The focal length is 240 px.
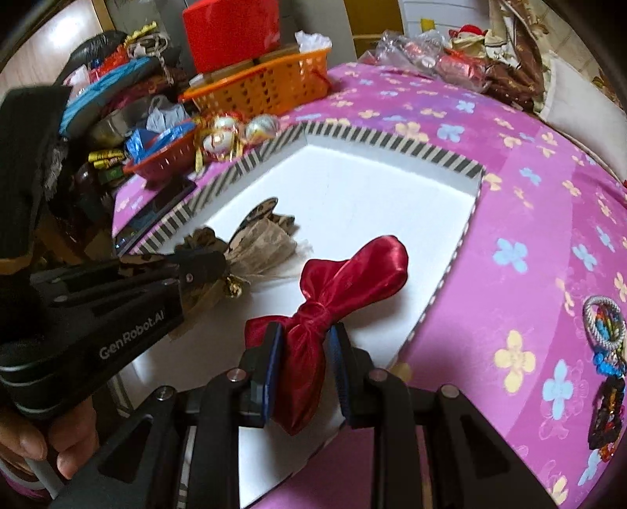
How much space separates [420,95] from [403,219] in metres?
0.41

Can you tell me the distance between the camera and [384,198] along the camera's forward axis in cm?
20.3

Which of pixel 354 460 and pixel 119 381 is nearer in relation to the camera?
pixel 354 460

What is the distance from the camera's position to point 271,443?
0.371ft

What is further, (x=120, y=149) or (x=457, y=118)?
(x=120, y=149)

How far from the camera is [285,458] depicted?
0.11 m

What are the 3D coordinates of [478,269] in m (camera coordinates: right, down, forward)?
(0.131, 0.001, 0.144)

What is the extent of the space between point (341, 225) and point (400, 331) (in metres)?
0.10

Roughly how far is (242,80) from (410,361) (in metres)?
0.44

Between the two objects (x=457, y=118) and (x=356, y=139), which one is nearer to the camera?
(x=356, y=139)

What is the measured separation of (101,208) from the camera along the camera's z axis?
0.84 metres

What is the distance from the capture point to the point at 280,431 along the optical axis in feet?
0.38

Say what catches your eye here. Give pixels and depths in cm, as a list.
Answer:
- red satin bow (353,274): 11.7 cm

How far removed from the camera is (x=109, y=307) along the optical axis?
0.198 feet

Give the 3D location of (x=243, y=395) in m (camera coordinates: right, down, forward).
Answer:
(-0.020, 0.043, 0.071)

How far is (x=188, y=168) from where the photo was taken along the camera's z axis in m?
0.35

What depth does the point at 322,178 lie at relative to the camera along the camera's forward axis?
23.9cm
